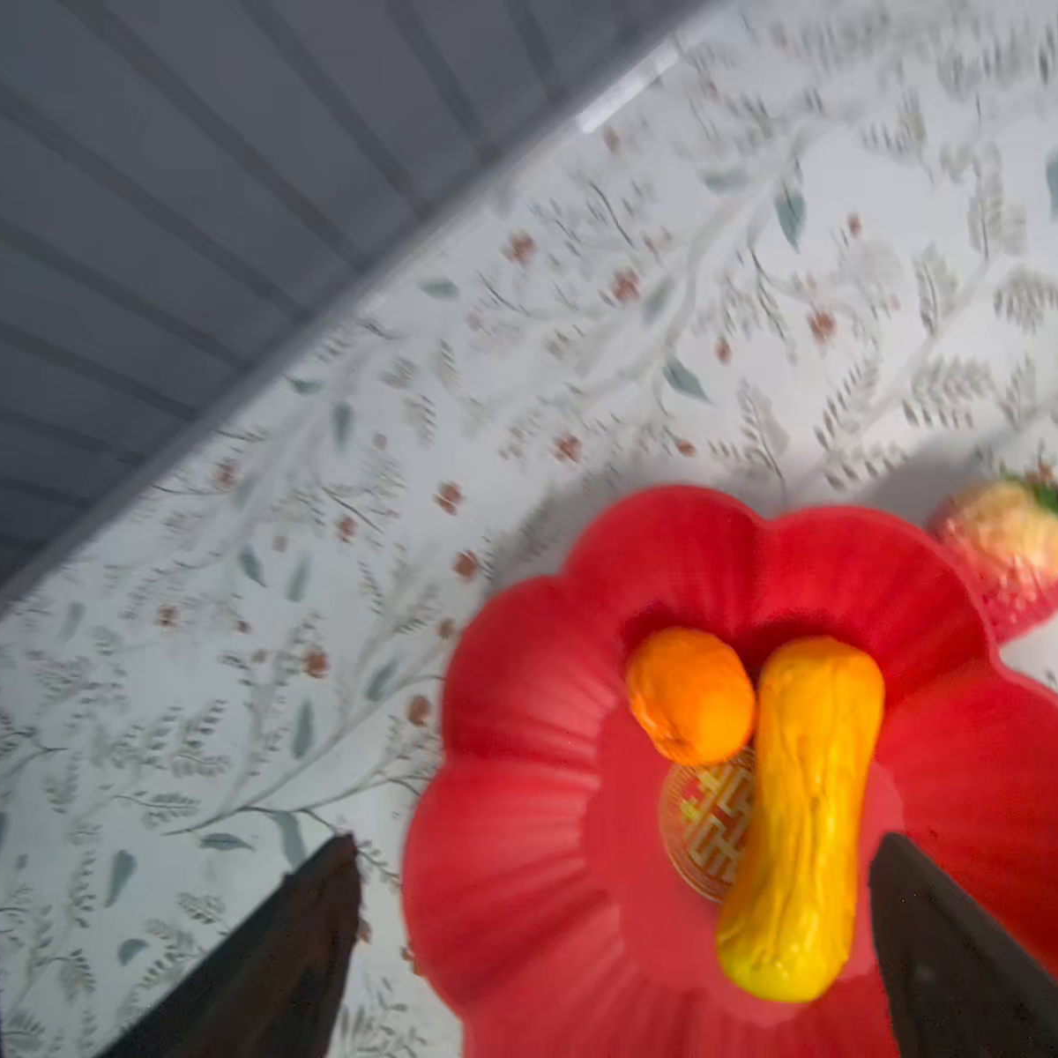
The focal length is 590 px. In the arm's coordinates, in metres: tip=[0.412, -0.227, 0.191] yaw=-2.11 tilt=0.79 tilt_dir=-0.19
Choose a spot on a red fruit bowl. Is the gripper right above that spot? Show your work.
Red fruit bowl: pixel (561, 927)
Where the gripper would land: (740, 765)
Offset right in the picture ≈ -0.078 m
Offset up in the picture ≈ -0.062 m
Picture right, in the arm's axes = (cos(yaw), sin(yaw)) = (cos(-2.11), sin(-2.11)) = (-0.513, -0.858)
Picture up, in the arm's axes = (-sin(yaw), cos(yaw)) = (0.858, -0.513)
Move = offset right * picture right + offset up * picture up = -0.078 * (-0.513, -0.858) + (-0.062) * (0.858, -0.513) = (-0.013, 0.099) m
Target = tip + move = (0.412, -0.227) + (-0.013, 0.099) = (0.399, -0.128) m
Distance to move = sqrt((-0.013)^2 + 0.099^2) = 0.100 m
Lined up (within 0.02 m)? 0.100 >= 0.02, so no
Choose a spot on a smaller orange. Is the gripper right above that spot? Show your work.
Smaller orange: pixel (690, 689)
Where the gripper would land: (740, 765)
Offset right in the picture ≈ -0.012 m
Offset up in the picture ≈ 0.029 m
Picture right, in the arm's axes = (cos(yaw), sin(yaw)) = (cos(-2.11), sin(-2.11)) = (-0.513, -0.858)
Picture up, in the arm's axes = (-sin(yaw), cos(yaw)) = (0.858, -0.513)
Move = offset right * picture right + offset up * picture up = -0.012 * (-0.513, -0.858) + 0.029 * (0.858, -0.513) = (0.031, -0.005) m
Target = tip + move = (0.412, -0.227) + (0.031, -0.005) = (0.443, -0.232) m
Distance to move = sqrt(0.031^2 + (-0.005)^2) = 0.031 m
Lined up (within 0.02 m)? 0.031 >= 0.02, so no
